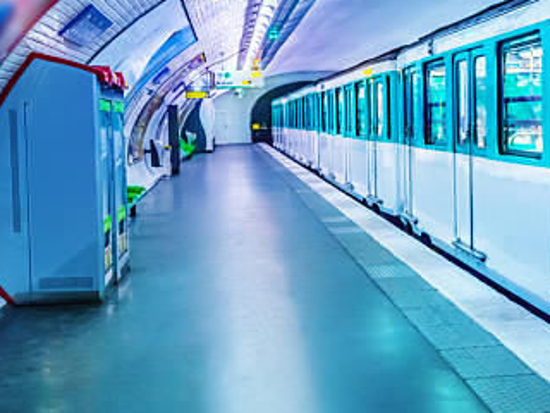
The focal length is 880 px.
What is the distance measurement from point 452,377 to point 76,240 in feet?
11.8

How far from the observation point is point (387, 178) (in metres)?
12.7

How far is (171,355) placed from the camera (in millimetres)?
5404

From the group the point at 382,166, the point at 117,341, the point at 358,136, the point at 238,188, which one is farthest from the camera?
the point at 238,188

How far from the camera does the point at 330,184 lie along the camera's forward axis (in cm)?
1961

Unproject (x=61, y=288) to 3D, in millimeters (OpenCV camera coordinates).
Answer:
(-1687, 648, 7148)

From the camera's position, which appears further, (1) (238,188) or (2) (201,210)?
(1) (238,188)

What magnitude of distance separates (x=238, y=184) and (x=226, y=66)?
227 inches

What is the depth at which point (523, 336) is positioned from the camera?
17.9ft

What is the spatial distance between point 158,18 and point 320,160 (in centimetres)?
1204

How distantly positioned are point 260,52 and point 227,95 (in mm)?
36097

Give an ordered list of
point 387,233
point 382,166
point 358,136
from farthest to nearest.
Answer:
point 358,136, point 382,166, point 387,233

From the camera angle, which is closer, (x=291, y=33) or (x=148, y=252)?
(x=148, y=252)

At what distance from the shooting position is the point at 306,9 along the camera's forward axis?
34.0 feet

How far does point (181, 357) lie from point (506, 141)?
340 centimetres

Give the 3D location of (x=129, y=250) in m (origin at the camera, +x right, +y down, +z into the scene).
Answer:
(-1.60, 0.49, 9.96)

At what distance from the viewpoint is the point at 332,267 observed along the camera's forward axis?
8370mm

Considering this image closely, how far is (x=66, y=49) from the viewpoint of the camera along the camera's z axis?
8.52 m

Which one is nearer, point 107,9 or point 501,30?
point 501,30

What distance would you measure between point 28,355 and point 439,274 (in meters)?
3.74

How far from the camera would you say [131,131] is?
19829 millimetres

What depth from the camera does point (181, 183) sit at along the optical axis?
2098cm

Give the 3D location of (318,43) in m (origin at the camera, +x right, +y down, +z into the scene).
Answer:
(0.73, -2.70, 14.62)
